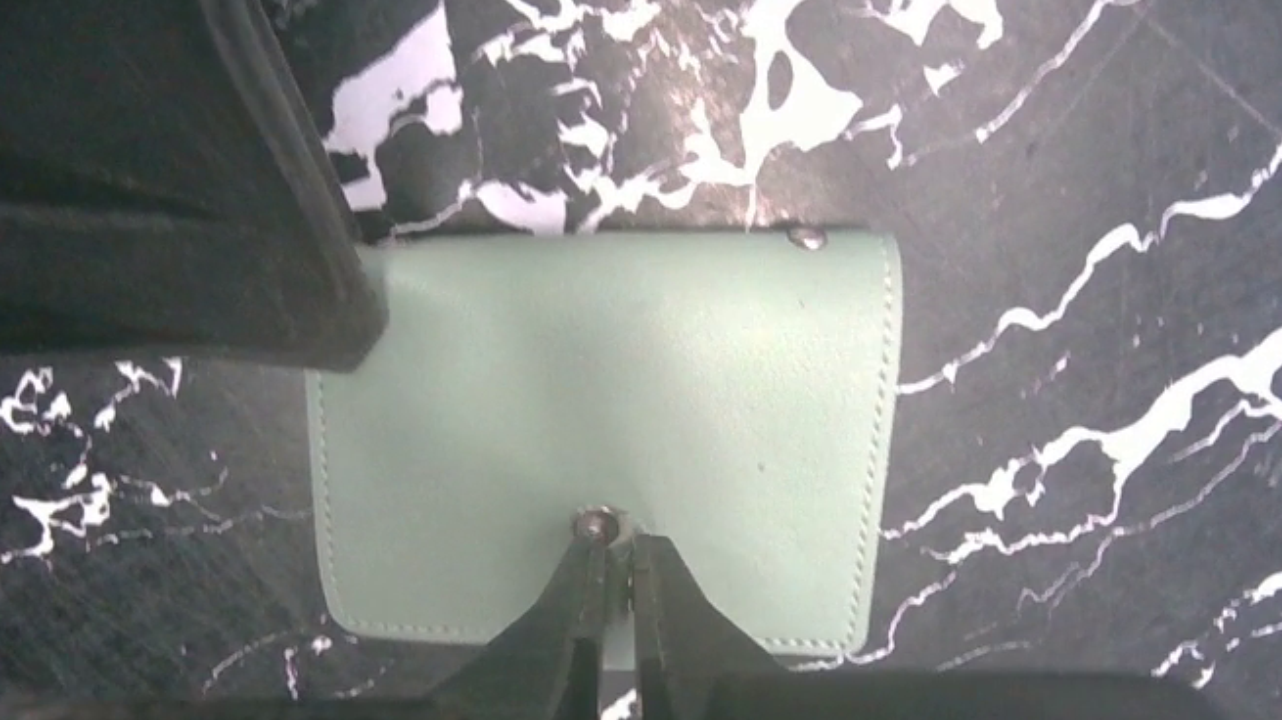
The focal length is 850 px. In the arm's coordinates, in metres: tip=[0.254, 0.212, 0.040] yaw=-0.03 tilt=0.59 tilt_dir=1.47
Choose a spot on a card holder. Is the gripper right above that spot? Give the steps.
Card holder: at (644, 405)
Where the gripper would land: (617, 500)
Offset right in the image ~ 0.004 m
Offset up in the image ~ 0.024 m
Image right, in the arm's axes = (cos(yaw), sin(yaw)) = (cos(-0.03), sin(-0.03)) = (1.000, -0.030)
Image up, in the arm's axes = (-sin(yaw), cos(yaw)) = (0.030, 1.000)
Move = offset right * image right + offset up * image up = 0.004 * (1.000, -0.030) + 0.024 * (0.030, 1.000) = (0.005, 0.024) m
New position = tip + move = (0.254, 0.212) + (0.005, 0.024) = (0.259, 0.236) m
Distance to move = sqrt(0.005**2 + 0.024**2) = 0.025 m
Lined up (within 0.02 m)? 0.025 >= 0.02, so no
